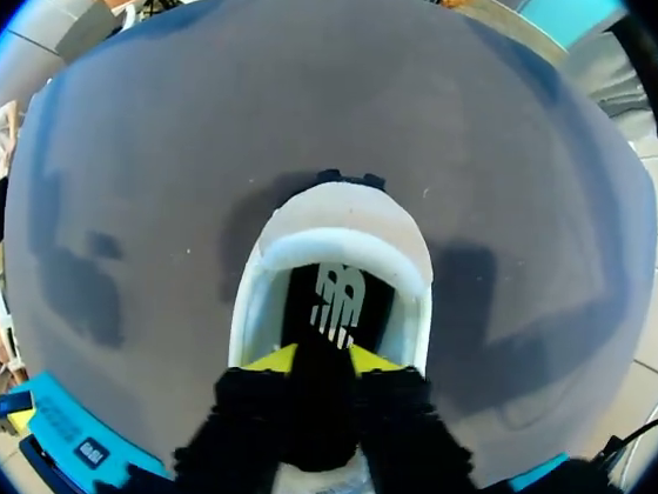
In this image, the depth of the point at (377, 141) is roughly 17 cm.
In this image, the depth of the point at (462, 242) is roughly 17 cm.
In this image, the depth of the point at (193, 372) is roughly 18 cm.
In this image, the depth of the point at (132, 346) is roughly 19 cm.
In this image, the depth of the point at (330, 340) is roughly 13 cm.
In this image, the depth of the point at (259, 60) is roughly 17 cm.
